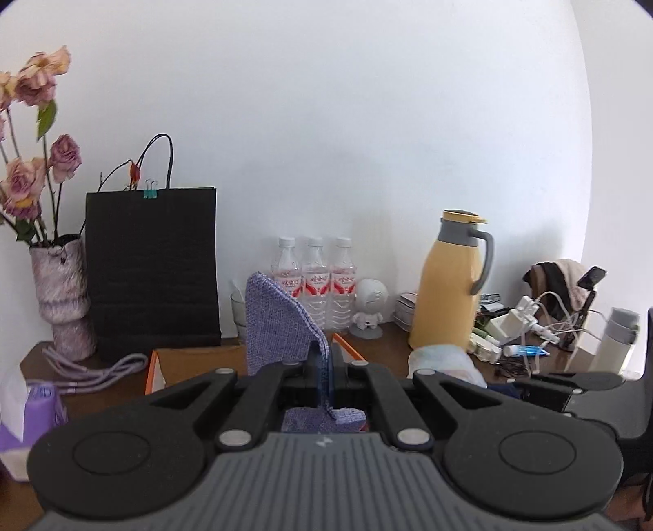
- the yellow thermos jug seen at (x=449, y=286) z distance from camera: 55.7 cm
- estimated depth of the white wall seen at (x=327, y=102): 57.4 cm
- depth to the brown wooden table seen at (x=392, y=343): 66.3 cm
- pixel (x=238, y=278) observed depth: 61.4 cm
- pixel (x=453, y=141) camera distance: 70.7 cm
- pixel (x=171, y=266) depth from viewpoint: 46.0 cm
- farther item, pixel (x=435, y=173) vs pixel (x=163, y=34): Pixel (x=435, y=173)
